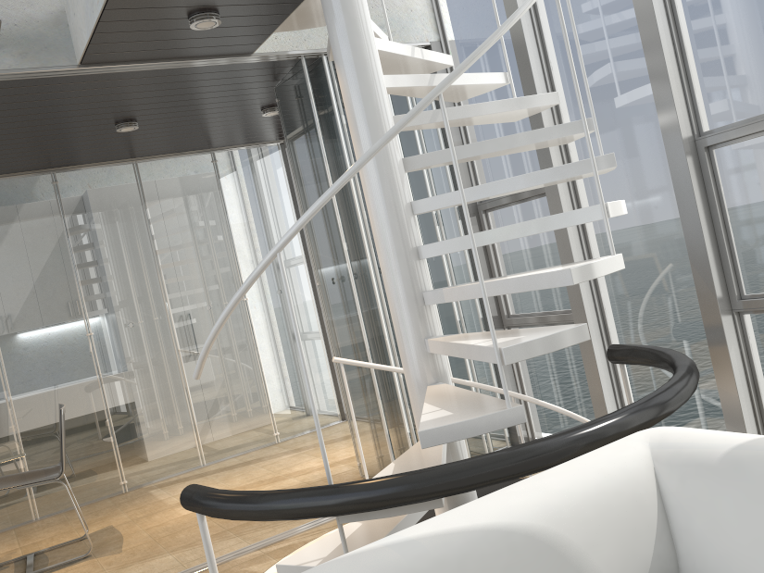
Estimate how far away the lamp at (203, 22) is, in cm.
392.8
